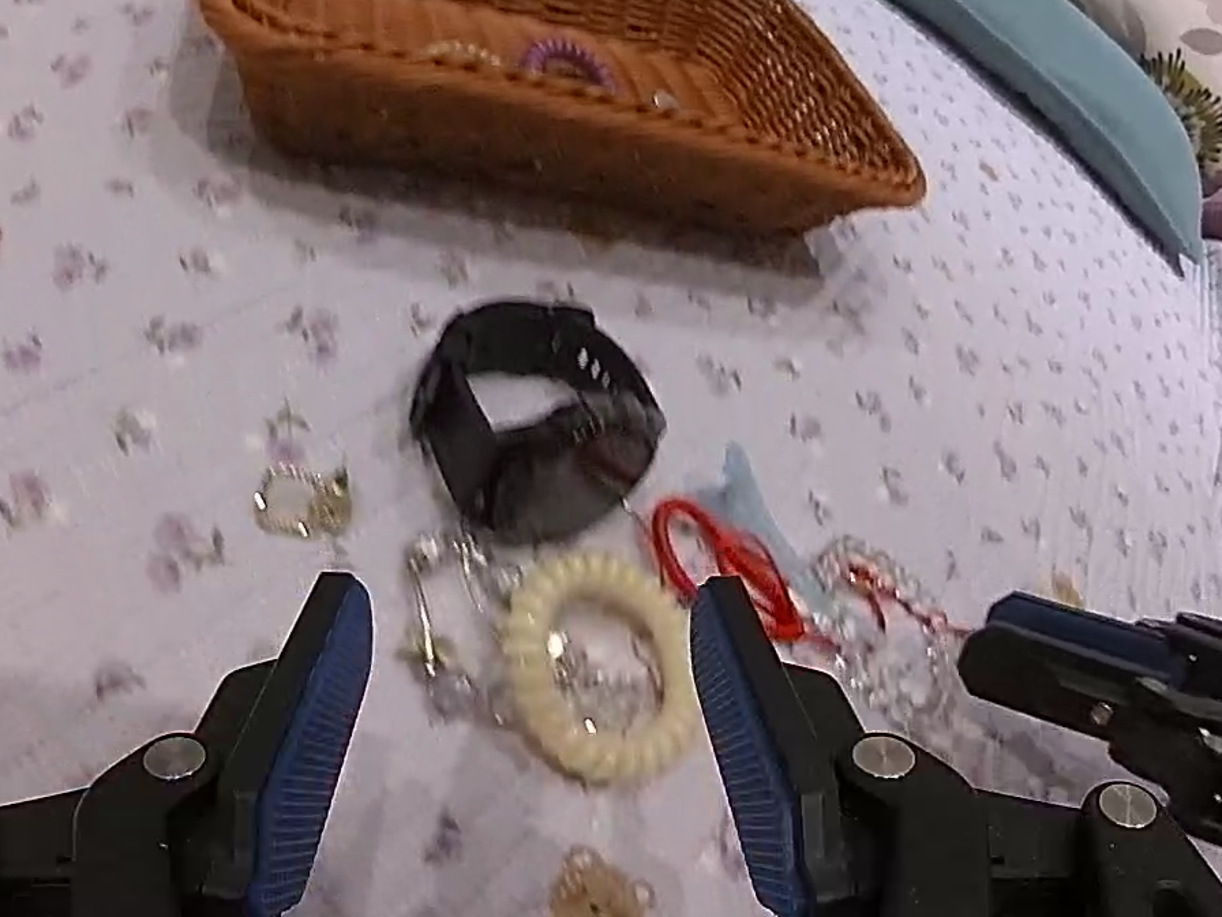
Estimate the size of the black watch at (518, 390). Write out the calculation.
Physical span ~ 6.4 cm
Endpoints: (470, 310), (595, 519)
Apparent span = sqrt((595 - 470)**2 + (519 - 310)**2) = 244 px
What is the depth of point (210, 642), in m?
0.16
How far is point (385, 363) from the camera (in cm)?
22.7
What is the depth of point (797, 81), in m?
0.39
